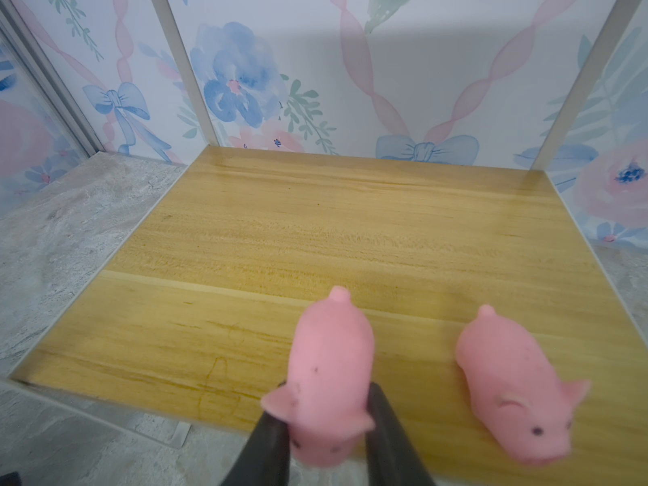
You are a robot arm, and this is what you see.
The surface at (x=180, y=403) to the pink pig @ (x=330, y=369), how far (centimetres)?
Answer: approx 7.8 cm
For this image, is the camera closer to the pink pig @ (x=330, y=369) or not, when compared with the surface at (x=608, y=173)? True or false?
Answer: True
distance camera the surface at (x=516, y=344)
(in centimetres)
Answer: It's 10.2 cm away.
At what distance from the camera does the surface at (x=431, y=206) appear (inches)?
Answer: The depth is 7.5 in.
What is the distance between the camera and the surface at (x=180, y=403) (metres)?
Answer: 0.118 m or so.
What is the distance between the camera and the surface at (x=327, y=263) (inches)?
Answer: Depth: 6.4 in.
